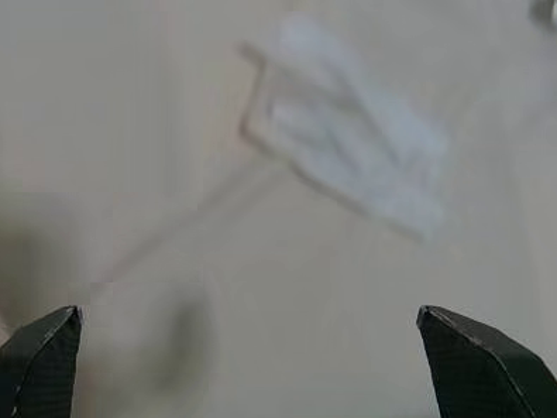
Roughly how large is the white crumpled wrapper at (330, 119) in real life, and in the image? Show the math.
Real span ≈ 12.7 cm
Edge pixels: (244, 50), (443, 210)
Apparent span = √((443 − 244)² + (210 − 50)²) = 255 px
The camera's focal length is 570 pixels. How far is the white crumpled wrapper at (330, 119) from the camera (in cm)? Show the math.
Distance from the camera = focal length × real span ÷ apparent span = 570 × 12.7 ÷ 255 = 28.4 cm
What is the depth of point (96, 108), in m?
0.281
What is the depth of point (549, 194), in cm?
28.6
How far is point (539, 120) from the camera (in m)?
0.293
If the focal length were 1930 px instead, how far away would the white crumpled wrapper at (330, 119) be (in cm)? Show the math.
Distance from the camera = focal length × real span ÷ apparent span = 1930 × 12.7 ÷ 255 = 96.1 cm
